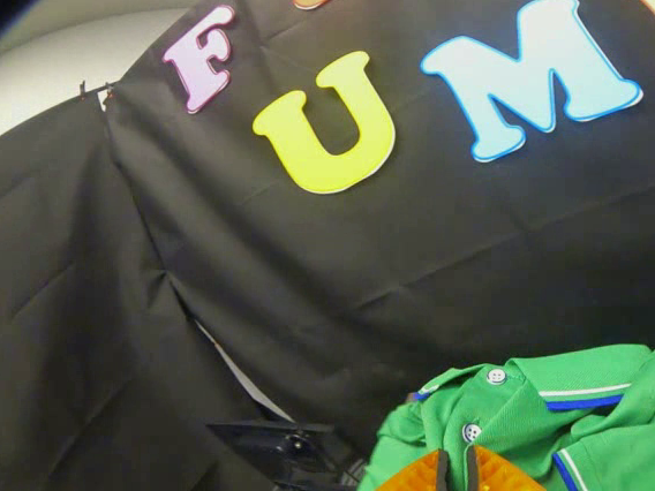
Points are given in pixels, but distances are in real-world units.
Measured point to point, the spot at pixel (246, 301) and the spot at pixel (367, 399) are 45.1 centimeters apart.
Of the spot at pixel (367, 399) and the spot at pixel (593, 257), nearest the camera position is the spot at pixel (593, 257).
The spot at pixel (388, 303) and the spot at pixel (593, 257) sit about 48.0 centimeters from each other.
